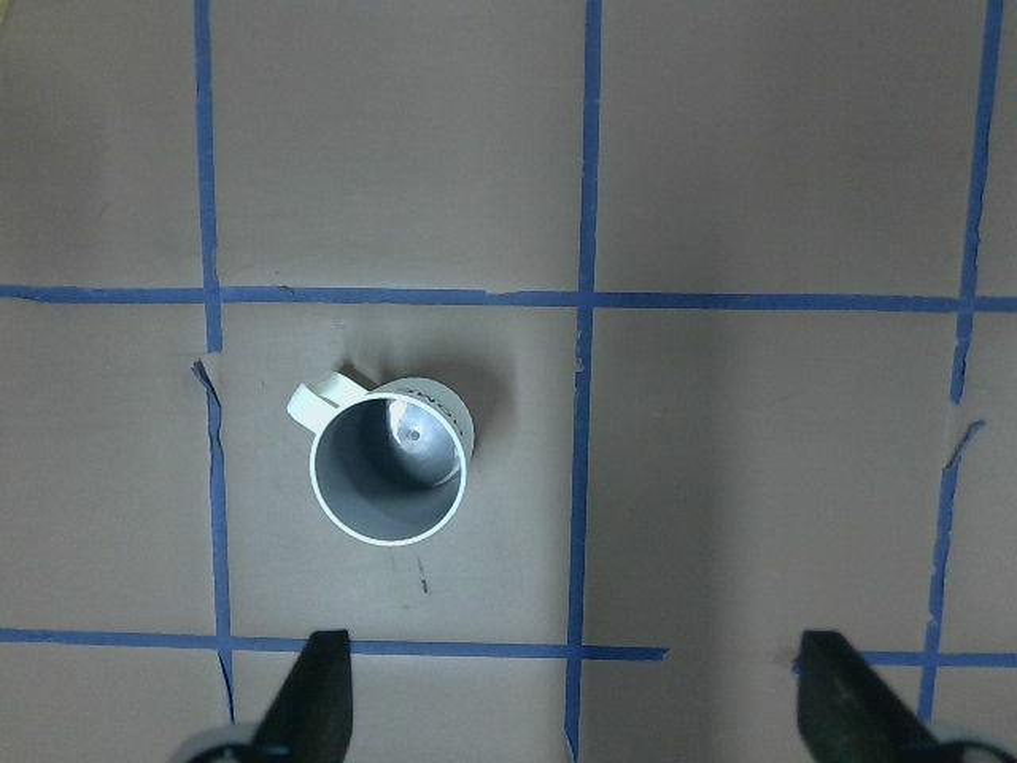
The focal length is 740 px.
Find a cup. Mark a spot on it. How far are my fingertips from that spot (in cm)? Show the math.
Where the fingertips would meet: pixel (569, 648), depth ~ 16.0 cm
Cup: pixel (393, 445), depth ~ 48.9 cm
Forward = object depth - fingertip depth = 48.9 - 16.0 = 32.9 cm
Right of the fingertips ~ -9.2 cm
Down from the fingertips ~ -1.7 cm
Distance = sqrt(forward**2 + right**2 + down**2) = sqrt(32.9**2 + (-9.2)**2 + (-1.7)**2) = 34.2 cm
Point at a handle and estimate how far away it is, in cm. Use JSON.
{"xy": [315, 401], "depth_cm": 40.4}
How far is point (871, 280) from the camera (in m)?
0.47
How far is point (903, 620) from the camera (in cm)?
49.5
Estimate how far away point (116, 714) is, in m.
0.52
